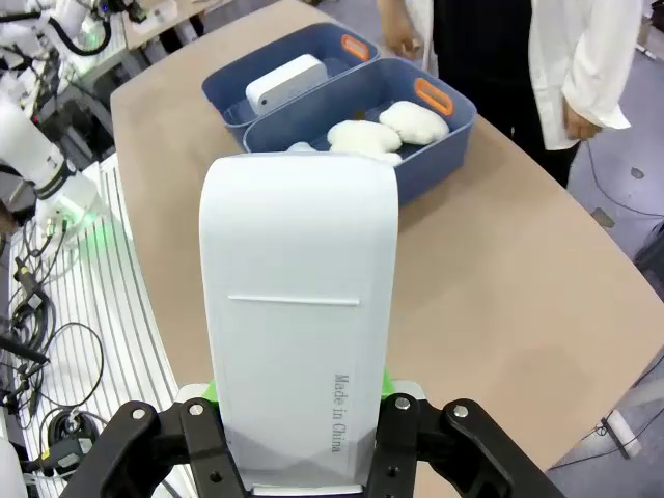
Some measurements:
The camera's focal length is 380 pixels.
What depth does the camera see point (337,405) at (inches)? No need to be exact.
About 4 inches
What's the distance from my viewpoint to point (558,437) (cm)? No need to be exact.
About 30 centimetres
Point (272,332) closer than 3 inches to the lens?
No
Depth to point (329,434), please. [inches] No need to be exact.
About 4 inches
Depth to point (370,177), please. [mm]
About 84 millimetres
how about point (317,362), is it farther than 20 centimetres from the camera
No
